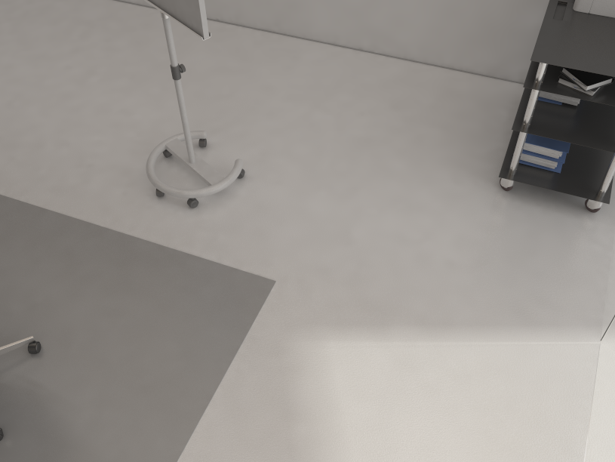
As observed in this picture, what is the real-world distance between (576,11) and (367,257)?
1.60 m

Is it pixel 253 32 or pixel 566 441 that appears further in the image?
pixel 253 32

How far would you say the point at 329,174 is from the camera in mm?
3836

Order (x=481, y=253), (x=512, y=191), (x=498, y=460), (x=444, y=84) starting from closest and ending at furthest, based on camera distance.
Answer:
(x=498, y=460)
(x=481, y=253)
(x=512, y=191)
(x=444, y=84)

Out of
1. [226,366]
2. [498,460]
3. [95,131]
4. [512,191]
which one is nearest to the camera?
[498,460]

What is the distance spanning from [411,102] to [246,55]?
122 cm

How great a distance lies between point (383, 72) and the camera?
14.8 ft

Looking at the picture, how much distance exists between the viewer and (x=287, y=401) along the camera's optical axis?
2.86 metres

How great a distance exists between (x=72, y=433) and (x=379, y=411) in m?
1.29

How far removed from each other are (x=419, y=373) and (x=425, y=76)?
2.26 m

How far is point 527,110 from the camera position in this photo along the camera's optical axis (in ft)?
10.9

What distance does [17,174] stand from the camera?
3.87 m

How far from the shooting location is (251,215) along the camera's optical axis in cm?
362

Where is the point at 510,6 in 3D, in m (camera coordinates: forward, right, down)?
(4.08, 1.23, -1.36)

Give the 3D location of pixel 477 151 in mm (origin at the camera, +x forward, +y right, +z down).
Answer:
(3954, 998, -468)

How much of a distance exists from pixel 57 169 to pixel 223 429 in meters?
1.97

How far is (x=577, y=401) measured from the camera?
2.85 meters

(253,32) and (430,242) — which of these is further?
(253,32)

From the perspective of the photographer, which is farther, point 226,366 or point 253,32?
point 253,32

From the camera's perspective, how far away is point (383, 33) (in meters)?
4.54

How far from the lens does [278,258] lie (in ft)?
11.2

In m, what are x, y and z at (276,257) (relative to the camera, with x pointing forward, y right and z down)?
(3.41, -0.16, 0.14)

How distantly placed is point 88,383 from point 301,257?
3.87 feet
